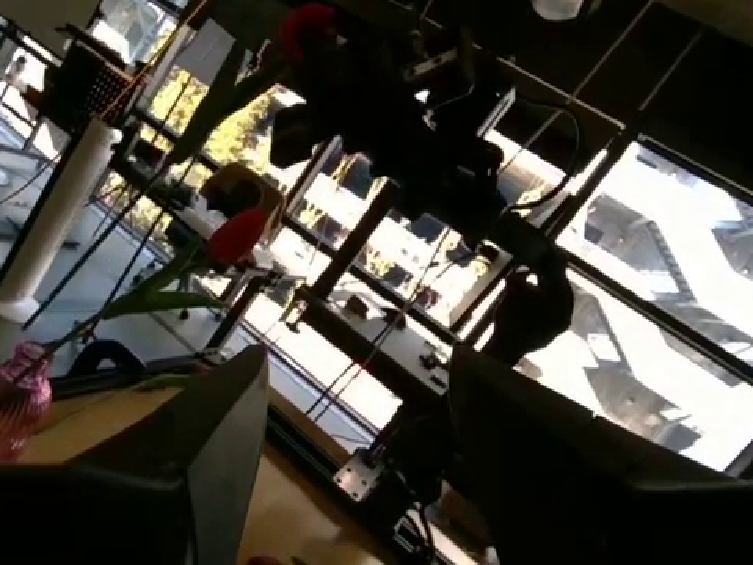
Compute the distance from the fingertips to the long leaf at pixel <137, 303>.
0.288 m from the fingertips.
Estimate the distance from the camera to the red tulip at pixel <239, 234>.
About 0.344 m.
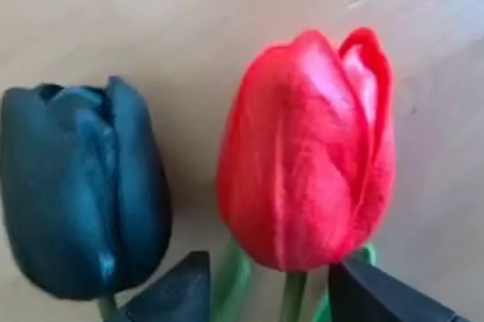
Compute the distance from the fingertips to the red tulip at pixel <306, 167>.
0.038 m from the fingertips.
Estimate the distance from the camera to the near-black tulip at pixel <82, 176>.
About 0.085 m.
